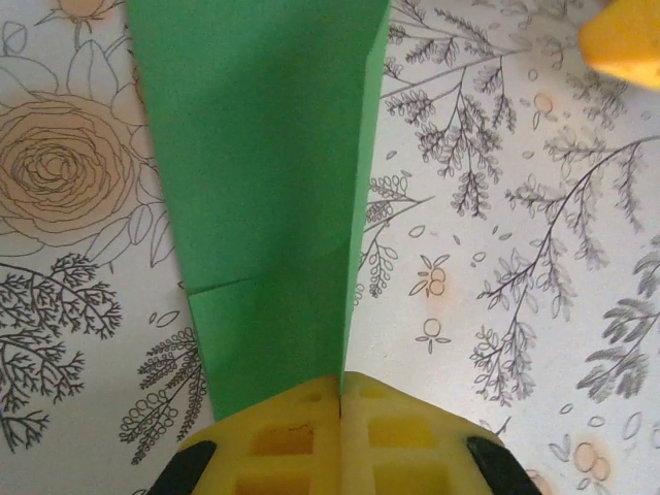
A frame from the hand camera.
From the camera, how far is the plane seen at column 259, row 206?
115 mm

Which one is farther, camera-wise: the point at column 39, row 427 or the point at column 482, row 138?
The point at column 482, row 138

I want to know how far the point at column 513, row 122 is from the camera.
156 mm

Tell me the distance from the camera to the point at column 352, row 254.
117 mm

Taking the point at column 210, row 399 as the reference, how far behind it is the point at column 641, row 40 in depth?
36 mm

The point at column 612, row 270: more than 300 mm from the lens or not?
No

